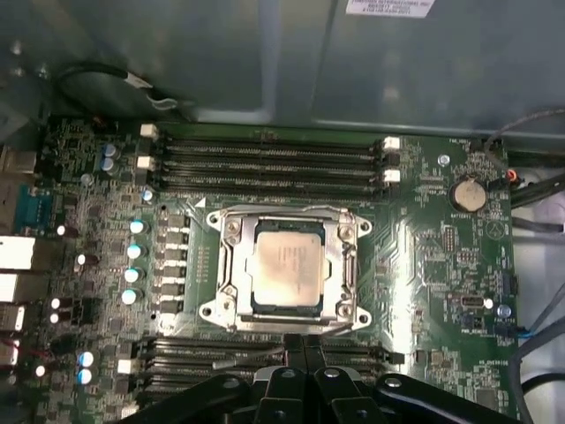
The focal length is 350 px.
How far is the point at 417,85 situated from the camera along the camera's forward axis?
0.18 metres

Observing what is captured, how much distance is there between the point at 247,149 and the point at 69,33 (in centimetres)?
10.9

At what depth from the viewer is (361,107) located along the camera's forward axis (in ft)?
0.67

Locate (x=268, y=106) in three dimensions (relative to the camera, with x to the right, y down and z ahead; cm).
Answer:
(-0.7, -6.6, 21.0)

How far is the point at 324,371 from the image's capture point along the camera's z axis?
4.64 inches

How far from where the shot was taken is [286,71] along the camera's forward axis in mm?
170

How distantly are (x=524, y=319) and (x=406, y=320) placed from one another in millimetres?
85

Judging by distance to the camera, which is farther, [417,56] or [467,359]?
[467,359]

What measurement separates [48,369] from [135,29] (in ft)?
0.62

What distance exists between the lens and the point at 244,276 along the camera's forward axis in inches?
8.15

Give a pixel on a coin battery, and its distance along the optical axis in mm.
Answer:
[465, 195], 219 mm

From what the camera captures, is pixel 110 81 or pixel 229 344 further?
pixel 229 344

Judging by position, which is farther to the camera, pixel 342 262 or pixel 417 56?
pixel 342 262

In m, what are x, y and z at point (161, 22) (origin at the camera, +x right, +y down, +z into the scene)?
(-0.049, -0.080, 0.143)

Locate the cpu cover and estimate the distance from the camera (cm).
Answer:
(347, 265), 21.0 cm

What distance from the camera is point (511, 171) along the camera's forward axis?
0.678 ft

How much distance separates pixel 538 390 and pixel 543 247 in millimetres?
92

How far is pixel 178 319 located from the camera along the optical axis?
0.682 ft

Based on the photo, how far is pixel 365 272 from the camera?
0.21m
